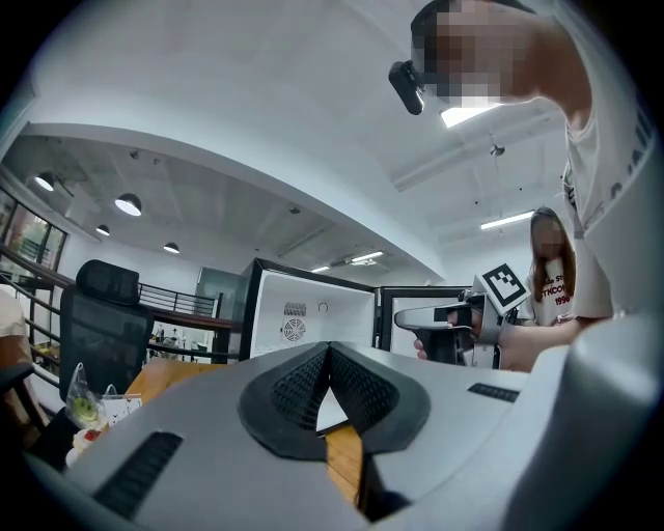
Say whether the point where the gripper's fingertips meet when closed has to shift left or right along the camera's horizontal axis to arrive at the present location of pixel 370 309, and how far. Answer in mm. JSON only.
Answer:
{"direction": "right", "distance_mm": 134}

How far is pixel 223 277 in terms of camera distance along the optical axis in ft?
16.015

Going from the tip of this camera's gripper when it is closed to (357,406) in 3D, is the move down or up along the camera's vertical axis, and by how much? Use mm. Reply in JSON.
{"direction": "down", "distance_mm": 28}

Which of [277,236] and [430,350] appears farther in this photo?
[277,236]

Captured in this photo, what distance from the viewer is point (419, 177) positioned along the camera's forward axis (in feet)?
7.692

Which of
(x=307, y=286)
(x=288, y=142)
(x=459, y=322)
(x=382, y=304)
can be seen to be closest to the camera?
(x=459, y=322)

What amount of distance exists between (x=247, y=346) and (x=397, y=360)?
0.298 m

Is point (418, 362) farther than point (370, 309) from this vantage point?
No

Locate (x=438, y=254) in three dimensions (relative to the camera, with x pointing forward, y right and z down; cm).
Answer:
(379.0, 300.5, -32.1)

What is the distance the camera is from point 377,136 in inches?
77.54

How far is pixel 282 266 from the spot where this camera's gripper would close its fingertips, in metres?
0.270

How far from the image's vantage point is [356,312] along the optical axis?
0.554 metres

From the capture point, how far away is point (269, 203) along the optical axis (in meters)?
2.811

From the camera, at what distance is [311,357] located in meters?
0.087

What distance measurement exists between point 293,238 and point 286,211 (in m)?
1.064

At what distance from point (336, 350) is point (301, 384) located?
0.103 ft

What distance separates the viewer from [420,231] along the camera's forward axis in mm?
3203

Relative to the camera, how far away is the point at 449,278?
3.719 metres

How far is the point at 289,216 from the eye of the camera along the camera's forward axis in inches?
124.16

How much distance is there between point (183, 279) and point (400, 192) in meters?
6.565

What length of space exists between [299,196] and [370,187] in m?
1.301

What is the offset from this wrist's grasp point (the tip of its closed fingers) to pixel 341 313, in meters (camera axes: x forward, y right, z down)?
(0.501, 0.044, 0.137)

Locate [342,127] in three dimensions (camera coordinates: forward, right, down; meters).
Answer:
(1.904, 0.212, -2.111)

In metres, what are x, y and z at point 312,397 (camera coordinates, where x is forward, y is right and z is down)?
(0.082, -0.010, 0.083)

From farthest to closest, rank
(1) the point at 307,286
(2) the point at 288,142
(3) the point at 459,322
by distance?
(2) the point at 288,142, (1) the point at 307,286, (3) the point at 459,322

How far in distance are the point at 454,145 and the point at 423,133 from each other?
0.589 meters
